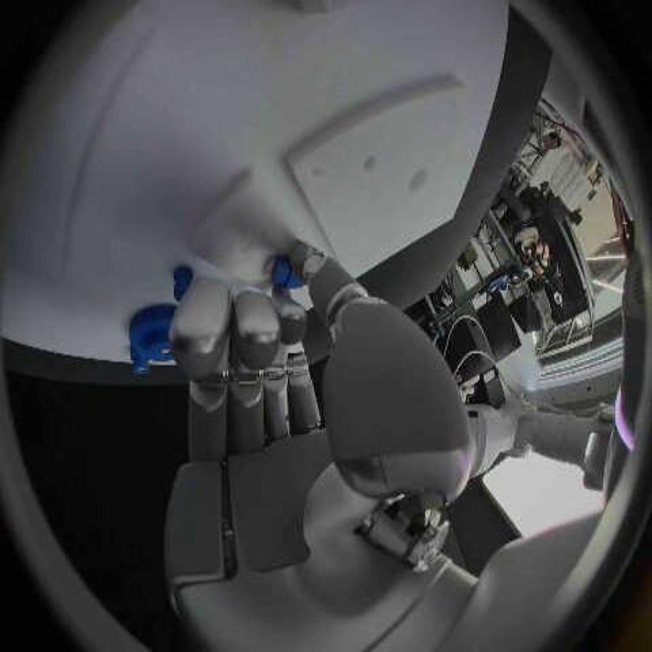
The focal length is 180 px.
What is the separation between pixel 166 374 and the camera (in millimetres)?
210

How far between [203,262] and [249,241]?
3.4 centimetres

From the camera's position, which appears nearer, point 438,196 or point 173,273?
point 173,273

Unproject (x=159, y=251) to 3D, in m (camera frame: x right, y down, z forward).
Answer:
(-0.091, -0.033, 0.077)

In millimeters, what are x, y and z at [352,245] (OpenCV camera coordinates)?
(28, -55, 150)

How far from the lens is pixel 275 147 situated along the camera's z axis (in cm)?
6.7

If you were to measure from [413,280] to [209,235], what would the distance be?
0.358 metres

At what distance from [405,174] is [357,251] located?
74 mm

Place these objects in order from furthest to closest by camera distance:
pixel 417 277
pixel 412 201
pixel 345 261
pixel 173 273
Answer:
pixel 417 277 > pixel 345 261 > pixel 412 201 > pixel 173 273

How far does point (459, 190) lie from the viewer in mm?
137

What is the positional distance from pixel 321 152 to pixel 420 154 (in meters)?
0.069

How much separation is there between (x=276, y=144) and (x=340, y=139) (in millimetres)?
29

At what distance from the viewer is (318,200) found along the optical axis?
3.74 inches

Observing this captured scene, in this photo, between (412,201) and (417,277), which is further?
(417,277)

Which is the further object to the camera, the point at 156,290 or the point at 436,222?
the point at 436,222

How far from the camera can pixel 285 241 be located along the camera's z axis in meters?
0.115

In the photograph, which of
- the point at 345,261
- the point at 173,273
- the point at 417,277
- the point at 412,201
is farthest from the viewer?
the point at 417,277

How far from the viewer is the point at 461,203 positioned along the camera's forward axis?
0.165 metres

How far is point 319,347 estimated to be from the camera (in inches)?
18.25

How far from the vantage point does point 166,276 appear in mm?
92

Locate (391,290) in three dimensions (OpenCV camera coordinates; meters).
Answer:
(0.135, -0.053, 0.328)

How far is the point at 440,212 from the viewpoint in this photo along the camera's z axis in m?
0.158

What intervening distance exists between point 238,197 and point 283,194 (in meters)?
0.025
